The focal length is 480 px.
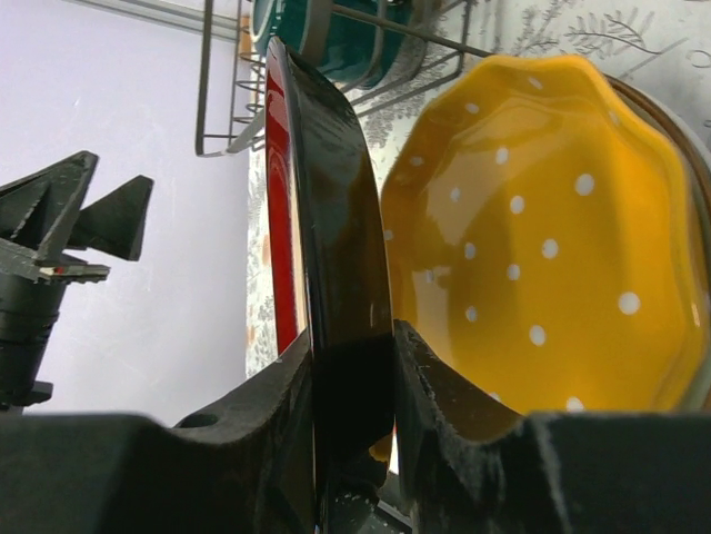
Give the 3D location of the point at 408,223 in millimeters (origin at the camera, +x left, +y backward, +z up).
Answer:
(-31, -280, 25)

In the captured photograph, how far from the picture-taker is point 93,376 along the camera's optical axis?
30.47 inches

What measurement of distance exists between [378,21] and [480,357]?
16.6 centimetres

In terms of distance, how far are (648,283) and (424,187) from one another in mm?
141

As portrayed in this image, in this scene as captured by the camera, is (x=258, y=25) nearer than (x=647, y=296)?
No

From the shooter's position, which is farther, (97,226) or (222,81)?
(222,81)

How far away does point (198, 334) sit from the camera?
2.796 feet

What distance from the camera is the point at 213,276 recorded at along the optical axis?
2.876 feet

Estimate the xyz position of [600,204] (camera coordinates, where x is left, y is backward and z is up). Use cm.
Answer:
(-8.5, -16.6, 2.2)

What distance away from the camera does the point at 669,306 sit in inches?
5.56

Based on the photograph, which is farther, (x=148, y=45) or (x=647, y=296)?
(x=148, y=45)

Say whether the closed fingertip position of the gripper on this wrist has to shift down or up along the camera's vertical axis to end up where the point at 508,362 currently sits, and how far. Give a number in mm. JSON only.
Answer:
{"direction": "down", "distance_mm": 21}

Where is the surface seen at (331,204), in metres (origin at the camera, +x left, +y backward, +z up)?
(0.006, -0.122, 0.016)

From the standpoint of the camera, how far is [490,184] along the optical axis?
0.721 feet

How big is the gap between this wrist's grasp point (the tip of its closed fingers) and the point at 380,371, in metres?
0.03

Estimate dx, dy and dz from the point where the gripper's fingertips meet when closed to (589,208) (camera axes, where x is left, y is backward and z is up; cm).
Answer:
(-8.2, -2.1, 4.1)

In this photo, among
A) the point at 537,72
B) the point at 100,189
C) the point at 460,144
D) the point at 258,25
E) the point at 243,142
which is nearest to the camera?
the point at 537,72

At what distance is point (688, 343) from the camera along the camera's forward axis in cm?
13.6

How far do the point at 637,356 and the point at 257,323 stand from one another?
63.2 centimetres

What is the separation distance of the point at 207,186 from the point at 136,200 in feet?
1.54

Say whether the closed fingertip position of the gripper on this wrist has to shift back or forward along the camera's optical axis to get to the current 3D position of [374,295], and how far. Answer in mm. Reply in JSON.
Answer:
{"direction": "back", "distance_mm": 24}

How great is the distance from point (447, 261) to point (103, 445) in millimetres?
224

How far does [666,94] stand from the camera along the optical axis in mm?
182

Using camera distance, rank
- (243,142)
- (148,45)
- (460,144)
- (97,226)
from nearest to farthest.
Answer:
(460,144)
(243,142)
(97,226)
(148,45)

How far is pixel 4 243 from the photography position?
12.71 inches

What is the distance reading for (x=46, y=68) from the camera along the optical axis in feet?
2.63

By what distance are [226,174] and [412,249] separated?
711mm
